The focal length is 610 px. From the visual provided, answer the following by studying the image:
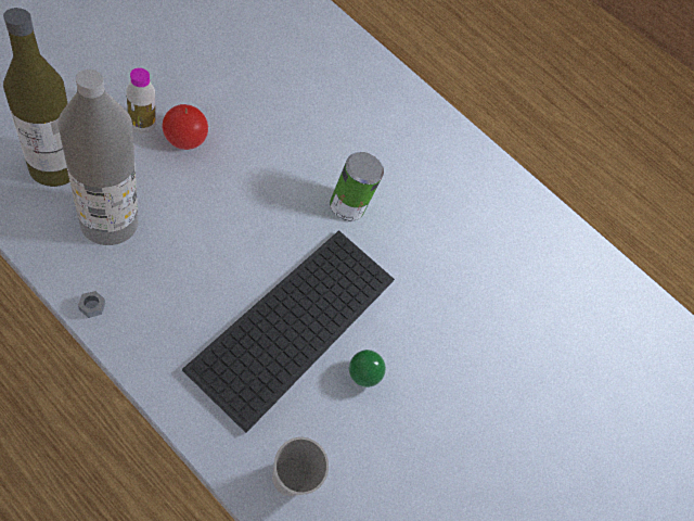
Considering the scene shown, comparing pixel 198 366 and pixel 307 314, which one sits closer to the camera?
pixel 198 366

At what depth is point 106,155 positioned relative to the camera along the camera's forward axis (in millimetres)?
766

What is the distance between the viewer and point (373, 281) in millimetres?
1020

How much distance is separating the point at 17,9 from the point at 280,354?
1.868 feet

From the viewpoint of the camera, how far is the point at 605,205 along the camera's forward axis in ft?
8.299

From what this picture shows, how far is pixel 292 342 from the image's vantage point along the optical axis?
3.060 ft

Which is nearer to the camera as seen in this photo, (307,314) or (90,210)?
(90,210)

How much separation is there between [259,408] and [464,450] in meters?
0.324

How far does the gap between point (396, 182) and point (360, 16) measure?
5.956 feet

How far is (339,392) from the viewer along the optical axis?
0.928m

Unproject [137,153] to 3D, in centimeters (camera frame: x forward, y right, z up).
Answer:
(104.3, -36.1, 18.4)

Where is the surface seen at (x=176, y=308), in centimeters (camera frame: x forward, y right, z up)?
(92.6, -26.1, -7.4)

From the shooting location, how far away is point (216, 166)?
1072 mm

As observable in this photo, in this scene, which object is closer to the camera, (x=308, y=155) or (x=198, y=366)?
(x=198, y=366)

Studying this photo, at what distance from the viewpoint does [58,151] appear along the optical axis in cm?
90.8

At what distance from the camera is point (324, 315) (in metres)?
0.966

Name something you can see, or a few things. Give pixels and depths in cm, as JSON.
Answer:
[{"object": "keyboard", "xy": [287, 330], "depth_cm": 93.7}, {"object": "can", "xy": [356, 186], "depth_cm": 99.7}, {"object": "bottle", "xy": [100, 161], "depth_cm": 77.1}]

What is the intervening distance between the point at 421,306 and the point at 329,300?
16.8 cm
